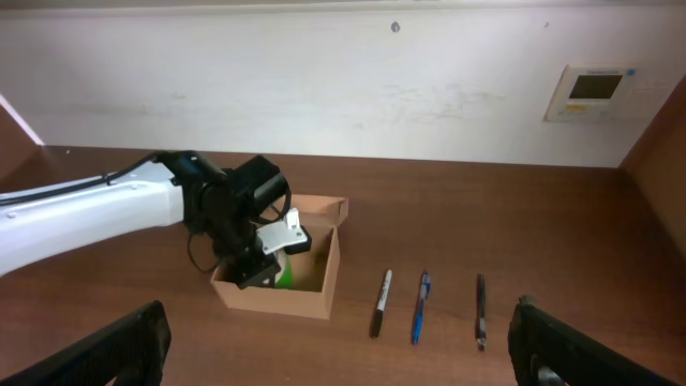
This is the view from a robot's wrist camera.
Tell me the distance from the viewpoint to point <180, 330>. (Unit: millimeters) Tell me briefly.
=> 618 mm.
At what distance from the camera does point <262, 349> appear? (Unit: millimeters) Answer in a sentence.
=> It's roughly 589 mm from the lens.
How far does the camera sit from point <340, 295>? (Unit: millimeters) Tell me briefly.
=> 651 mm.
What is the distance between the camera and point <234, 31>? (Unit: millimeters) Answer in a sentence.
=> That's 721 mm.
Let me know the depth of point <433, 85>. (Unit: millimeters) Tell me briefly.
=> Close to 755 mm.
